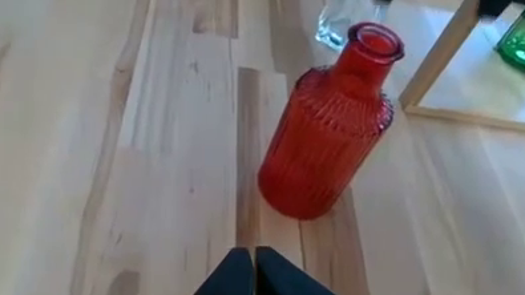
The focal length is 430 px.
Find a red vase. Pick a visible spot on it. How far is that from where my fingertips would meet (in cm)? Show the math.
Where the fingertips would meet: at (254, 265), depth ≈ 10.9 cm
Red vase: at (339, 110), depth ≈ 23.6 cm
Ahead = object depth - fingertip depth = 23.6 - 10.9 = 12.7 cm
Right of the fingertips ≈ 5.9 cm
Down from the fingertips ≈ -6.3 cm
Straight-line distance = √(ahead² + right² + down²) = √(12.7² + 5.9² + (-6.3)²) = 15.4 cm
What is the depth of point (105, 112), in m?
0.33
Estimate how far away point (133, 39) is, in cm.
38.3
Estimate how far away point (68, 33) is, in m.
0.37
